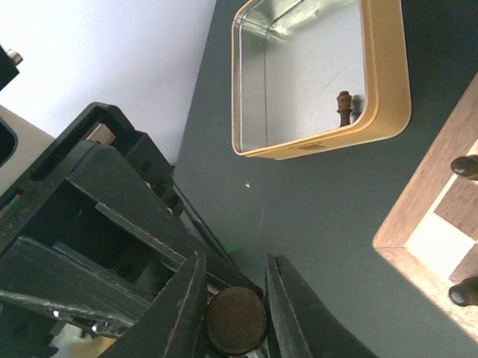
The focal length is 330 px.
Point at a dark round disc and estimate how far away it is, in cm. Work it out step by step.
Location: (236, 320)
Opposite edges: (206, 321), (266, 321)
Apparent size = 266 − 206 = 60 px
True size ≈ 1.5 cm
Depth = focal length × true size / apparent size = 330 × 1.5 / 60 = 8.2 cm
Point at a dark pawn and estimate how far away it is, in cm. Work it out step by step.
Location: (473, 166)
Opposite edges: (474, 155), (474, 179)
Apparent size = 179 − 155 = 24 px
True size ≈ 1.3 cm
Depth = focal length × true size / apparent size = 330 × 1.3 / 24 = 17.9 cm
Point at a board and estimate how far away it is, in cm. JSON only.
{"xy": [434, 232], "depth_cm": 21.8}
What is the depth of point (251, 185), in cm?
44.2
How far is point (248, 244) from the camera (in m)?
0.435
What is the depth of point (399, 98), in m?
0.256
